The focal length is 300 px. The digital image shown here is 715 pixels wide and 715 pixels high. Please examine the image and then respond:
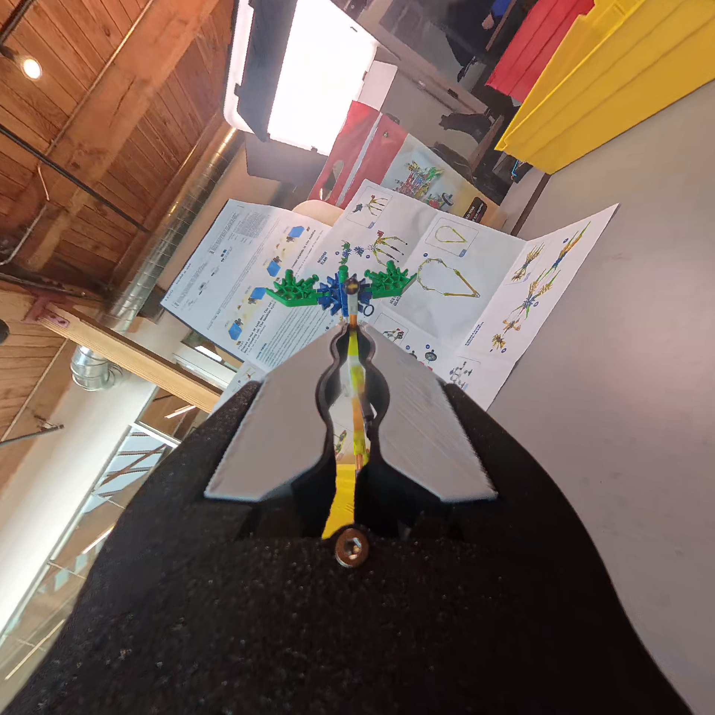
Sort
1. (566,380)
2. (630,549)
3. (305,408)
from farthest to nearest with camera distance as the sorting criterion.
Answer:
(566,380), (630,549), (305,408)

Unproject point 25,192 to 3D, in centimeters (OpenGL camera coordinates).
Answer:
(-260.1, 129.0, -234.8)

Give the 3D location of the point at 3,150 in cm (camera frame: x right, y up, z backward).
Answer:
(-248.0, 145.2, -210.2)

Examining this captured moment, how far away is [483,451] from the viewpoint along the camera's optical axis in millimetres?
74

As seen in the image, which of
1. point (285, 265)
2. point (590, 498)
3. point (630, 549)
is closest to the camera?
point (630, 549)

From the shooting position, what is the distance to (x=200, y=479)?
6.7 cm

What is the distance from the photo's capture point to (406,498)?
0.069m

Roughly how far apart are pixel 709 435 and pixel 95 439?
4.843 m

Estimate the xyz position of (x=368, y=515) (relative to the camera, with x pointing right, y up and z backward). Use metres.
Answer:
(0.005, -0.073, -0.137)

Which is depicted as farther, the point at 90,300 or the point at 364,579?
the point at 90,300

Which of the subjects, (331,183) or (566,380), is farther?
(331,183)

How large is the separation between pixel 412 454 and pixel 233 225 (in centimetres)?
69.6

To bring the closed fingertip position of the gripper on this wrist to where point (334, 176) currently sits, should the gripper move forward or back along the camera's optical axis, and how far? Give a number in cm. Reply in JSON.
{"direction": "forward", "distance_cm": 38.9}

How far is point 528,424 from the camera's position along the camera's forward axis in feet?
0.834

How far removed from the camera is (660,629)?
4.96 inches

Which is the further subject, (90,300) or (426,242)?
(90,300)

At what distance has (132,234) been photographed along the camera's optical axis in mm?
3536

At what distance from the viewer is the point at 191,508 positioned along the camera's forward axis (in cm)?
6.2

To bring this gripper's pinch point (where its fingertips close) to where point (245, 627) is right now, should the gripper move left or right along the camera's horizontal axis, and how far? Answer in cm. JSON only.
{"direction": "left", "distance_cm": 1.6}

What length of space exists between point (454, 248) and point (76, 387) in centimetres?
469.5

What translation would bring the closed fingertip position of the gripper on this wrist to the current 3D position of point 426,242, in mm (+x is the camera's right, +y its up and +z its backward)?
(111, 170, -330)

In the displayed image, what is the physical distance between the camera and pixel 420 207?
1.628 feet

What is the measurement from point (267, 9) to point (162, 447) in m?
5.024

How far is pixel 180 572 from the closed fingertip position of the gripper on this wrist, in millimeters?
118

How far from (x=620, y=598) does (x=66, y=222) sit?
366.9 cm

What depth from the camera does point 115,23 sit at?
2.296 m

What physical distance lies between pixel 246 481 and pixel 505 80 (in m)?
0.851
